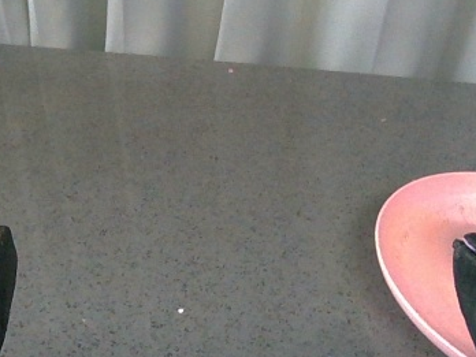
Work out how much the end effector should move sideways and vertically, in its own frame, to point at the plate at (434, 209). 20.9 cm right, 21.7 cm down
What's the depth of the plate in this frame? 46.3 cm
